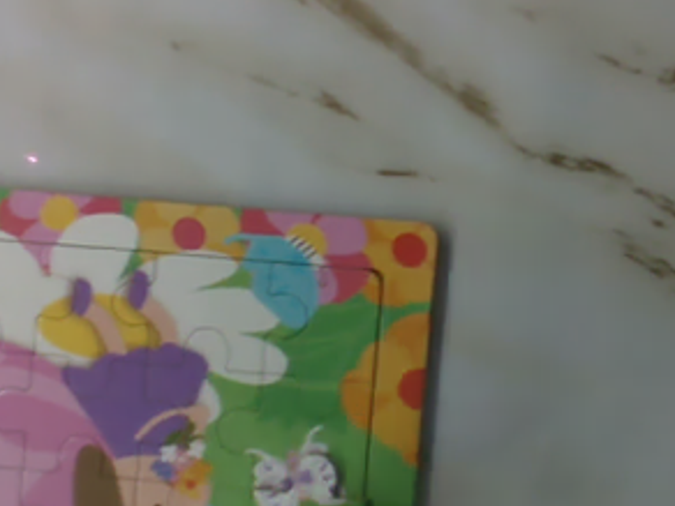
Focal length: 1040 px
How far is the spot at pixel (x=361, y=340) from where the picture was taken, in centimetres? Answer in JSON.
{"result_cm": 27.0}
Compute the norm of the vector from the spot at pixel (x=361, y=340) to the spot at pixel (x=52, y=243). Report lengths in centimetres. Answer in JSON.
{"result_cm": 8.6}
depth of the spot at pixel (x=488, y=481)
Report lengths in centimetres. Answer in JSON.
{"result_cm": 27.2}
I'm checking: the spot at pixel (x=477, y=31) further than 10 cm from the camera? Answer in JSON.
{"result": true}
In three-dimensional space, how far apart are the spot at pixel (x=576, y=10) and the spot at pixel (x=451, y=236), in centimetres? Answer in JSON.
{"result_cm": 6.7}
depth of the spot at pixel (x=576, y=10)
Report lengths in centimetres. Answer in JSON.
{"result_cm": 26.9}
